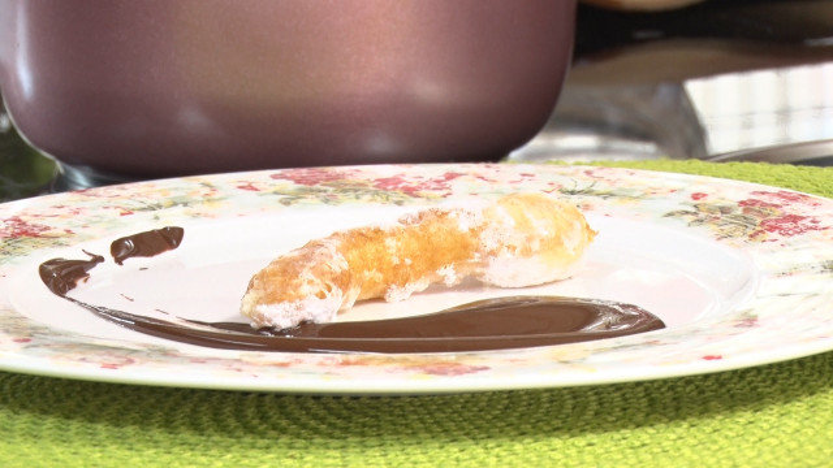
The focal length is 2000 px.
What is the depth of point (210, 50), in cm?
79.6
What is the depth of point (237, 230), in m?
0.665
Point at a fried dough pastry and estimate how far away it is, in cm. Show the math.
Location: (421, 259)
Endpoints: (244, 295), (587, 225)
Apparent size = sqrt((587 - 244)**2 + (295 - 225)**2) = 350 px
Real size ~ 10.5 cm
Depth = focal length * real size / apparent size = 2000 * 10.5 / 350 = 60.0 cm
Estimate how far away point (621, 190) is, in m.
0.697
